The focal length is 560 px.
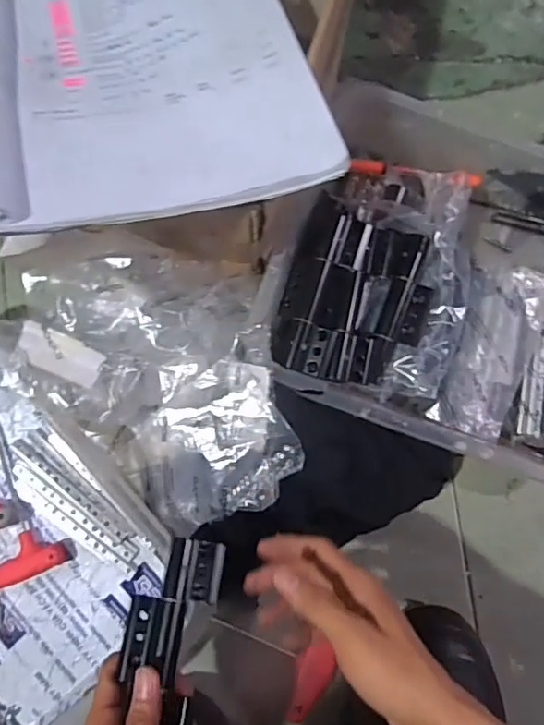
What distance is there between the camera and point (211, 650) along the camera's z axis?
50.8cm

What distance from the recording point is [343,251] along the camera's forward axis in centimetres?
46.3

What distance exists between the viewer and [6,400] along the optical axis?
0.521m

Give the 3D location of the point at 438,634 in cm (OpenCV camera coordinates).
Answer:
(14.8, 24.1, 50.2)

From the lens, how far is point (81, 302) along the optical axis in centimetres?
46.5

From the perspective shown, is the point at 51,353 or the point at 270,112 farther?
the point at 51,353

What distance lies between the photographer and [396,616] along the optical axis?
0.362m

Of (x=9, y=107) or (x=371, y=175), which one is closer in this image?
(x=9, y=107)

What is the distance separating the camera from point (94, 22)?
1.295 ft

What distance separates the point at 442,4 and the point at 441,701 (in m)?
0.603

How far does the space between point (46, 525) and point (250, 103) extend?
0.395 meters

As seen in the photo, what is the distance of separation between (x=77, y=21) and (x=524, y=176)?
392 mm

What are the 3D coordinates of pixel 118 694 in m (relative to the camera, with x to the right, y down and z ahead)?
(-0.100, 0.217, 0.369)

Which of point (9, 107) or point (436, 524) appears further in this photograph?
point (436, 524)

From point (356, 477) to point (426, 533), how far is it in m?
0.113

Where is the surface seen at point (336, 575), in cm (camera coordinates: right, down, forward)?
(4.5, 14.7, 39.0)

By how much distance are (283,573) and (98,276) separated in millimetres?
278

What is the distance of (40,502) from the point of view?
0.504m

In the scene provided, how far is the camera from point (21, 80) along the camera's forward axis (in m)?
0.358

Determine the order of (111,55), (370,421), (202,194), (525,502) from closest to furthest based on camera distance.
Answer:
(202,194), (111,55), (370,421), (525,502)

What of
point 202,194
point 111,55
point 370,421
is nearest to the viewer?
point 202,194

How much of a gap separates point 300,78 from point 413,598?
441 millimetres

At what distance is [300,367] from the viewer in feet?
1.516
